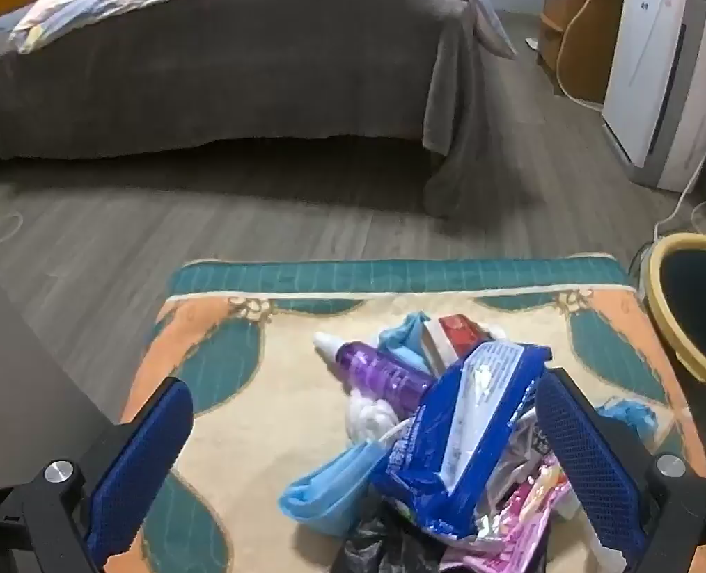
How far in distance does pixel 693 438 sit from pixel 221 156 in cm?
117.6

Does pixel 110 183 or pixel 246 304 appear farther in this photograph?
pixel 110 183

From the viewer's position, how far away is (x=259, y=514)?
0.284 metres

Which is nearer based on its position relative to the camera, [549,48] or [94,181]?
[94,181]

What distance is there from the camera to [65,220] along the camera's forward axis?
0.950 m

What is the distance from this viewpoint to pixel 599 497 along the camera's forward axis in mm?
72

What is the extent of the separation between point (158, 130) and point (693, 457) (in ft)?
3.897

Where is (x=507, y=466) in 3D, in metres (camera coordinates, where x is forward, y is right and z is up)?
(0.262, 0.104, -0.125)

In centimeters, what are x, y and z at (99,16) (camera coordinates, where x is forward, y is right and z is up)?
(77.9, -64.7, 66.3)

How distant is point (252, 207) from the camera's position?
94.3cm

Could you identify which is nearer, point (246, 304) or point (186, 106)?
point (246, 304)

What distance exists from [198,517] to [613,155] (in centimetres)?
137.4

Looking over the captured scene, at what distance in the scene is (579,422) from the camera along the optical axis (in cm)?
8.5

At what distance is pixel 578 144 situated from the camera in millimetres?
1156

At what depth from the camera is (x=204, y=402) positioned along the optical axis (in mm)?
351

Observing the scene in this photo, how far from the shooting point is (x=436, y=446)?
0.260 metres

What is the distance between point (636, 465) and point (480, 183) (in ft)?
3.300
